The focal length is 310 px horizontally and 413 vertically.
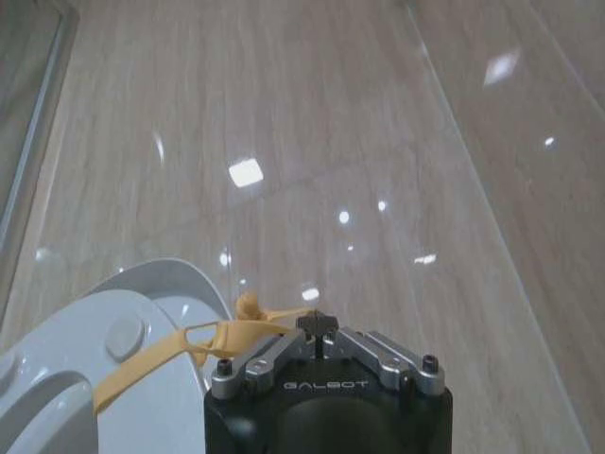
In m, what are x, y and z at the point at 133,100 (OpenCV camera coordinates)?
(-0.459, -0.266, 0.824)

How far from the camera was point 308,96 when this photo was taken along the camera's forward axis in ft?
2.33

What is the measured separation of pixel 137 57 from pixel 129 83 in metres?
0.08

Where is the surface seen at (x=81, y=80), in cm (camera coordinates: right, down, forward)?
(-67.2, -34.4, 92.3)

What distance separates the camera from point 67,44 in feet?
3.29

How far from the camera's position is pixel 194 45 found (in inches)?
33.44

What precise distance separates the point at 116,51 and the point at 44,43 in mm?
303

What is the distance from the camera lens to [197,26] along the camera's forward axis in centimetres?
88.1

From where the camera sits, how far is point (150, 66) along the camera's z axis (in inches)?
33.90

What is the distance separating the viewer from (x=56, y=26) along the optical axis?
3.406 feet

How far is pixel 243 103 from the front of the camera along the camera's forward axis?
0.73 metres

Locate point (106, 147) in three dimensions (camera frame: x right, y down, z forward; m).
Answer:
(-0.514, -0.166, 0.794)

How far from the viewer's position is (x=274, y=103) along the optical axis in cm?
71.9

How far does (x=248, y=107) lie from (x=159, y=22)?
0.46 m

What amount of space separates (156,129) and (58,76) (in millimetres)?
462

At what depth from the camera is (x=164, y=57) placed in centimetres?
86.1
